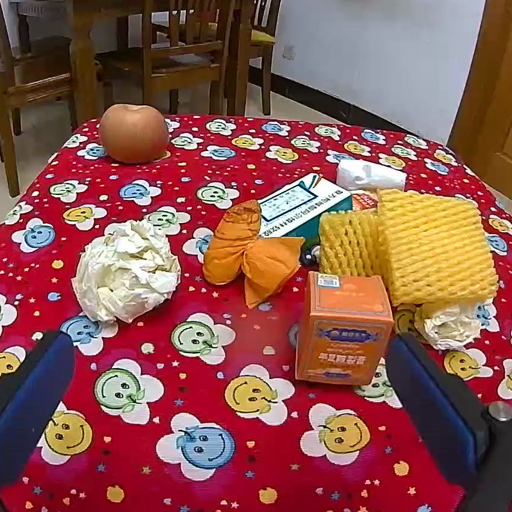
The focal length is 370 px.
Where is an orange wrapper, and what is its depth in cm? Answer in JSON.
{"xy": [249, 254], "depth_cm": 23.9}
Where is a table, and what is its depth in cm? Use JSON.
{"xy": [177, 491], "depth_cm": 14.3}
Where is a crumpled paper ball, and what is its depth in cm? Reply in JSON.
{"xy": [126, 270], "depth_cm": 21.3}
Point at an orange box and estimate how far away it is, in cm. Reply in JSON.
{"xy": [343, 327], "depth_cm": 17.3}
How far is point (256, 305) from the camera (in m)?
0.243
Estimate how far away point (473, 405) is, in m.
0.064
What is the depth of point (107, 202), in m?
0.325
